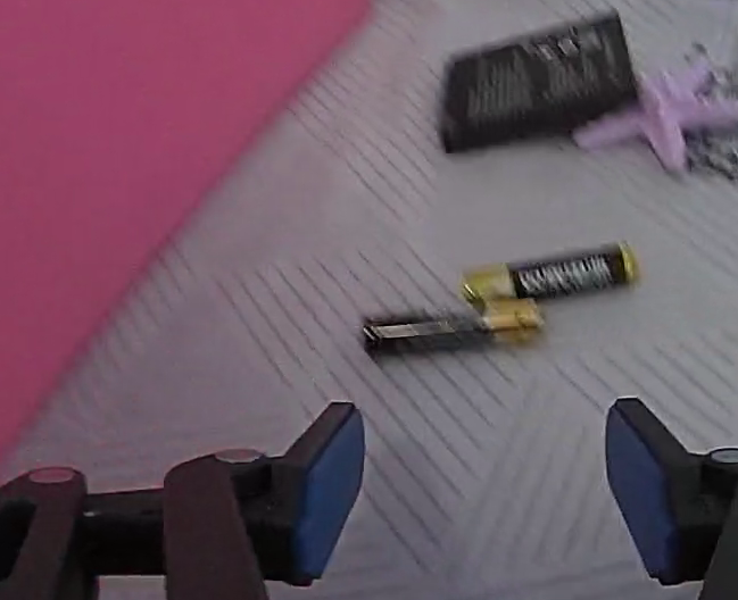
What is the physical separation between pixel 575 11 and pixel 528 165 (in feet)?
0.290

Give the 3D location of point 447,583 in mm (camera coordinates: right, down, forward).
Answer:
(15, 57, 163)

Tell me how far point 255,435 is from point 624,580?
92 millimetres

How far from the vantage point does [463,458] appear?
0.183m

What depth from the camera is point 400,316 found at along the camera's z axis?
20.9cm

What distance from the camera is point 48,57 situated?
195 mm

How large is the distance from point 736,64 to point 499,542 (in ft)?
0.619

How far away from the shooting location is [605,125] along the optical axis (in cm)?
24.4

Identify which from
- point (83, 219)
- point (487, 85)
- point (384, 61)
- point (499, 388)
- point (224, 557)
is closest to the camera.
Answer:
point (224, 557)

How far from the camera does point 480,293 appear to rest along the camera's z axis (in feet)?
0.678

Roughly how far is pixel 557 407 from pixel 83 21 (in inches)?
5.97

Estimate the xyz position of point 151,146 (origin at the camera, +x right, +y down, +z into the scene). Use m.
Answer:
(-0.064, -0.044, 0.240)

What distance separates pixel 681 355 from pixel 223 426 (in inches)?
4.38

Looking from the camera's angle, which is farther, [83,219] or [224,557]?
[83,219]

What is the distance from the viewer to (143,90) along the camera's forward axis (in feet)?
0.753

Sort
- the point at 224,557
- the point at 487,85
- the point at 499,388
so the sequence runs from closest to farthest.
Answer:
the point at 224,557
the point at 499,388
the point at 487,85

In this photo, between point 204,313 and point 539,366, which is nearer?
point 539,366

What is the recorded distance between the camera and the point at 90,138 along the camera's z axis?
216 millimetres

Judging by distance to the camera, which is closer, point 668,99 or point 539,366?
point 539,366

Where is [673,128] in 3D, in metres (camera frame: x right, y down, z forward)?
(0.088, -0.050, 0.232)

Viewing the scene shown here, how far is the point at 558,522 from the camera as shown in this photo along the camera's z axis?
0.547 feet

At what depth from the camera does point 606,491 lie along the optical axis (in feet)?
0.553

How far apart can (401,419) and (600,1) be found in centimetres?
19.2
